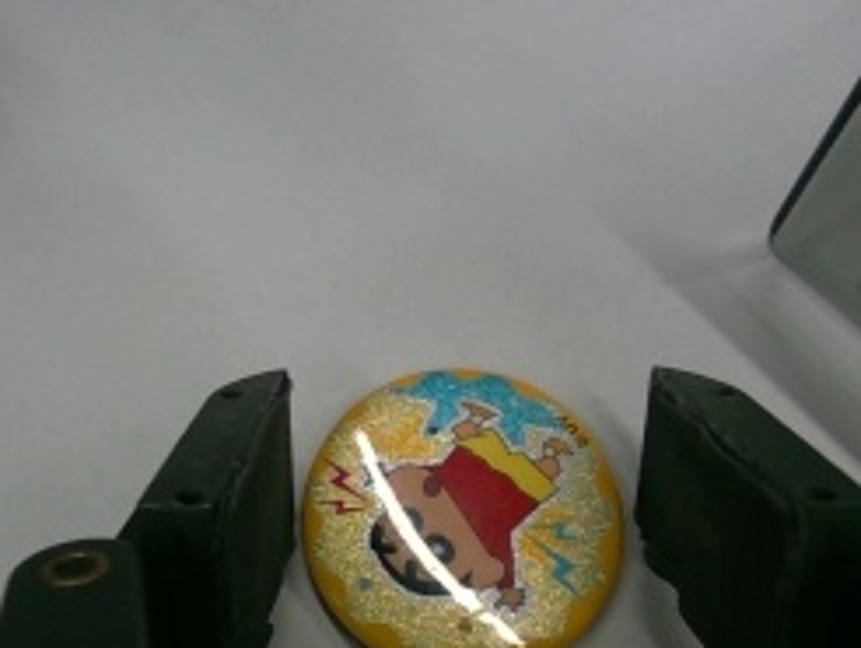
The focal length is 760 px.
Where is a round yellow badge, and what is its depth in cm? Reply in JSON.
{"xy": [460, 495], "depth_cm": 10.3}
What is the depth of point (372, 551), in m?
0.10
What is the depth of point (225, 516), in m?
0.07
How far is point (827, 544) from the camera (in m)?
0.06
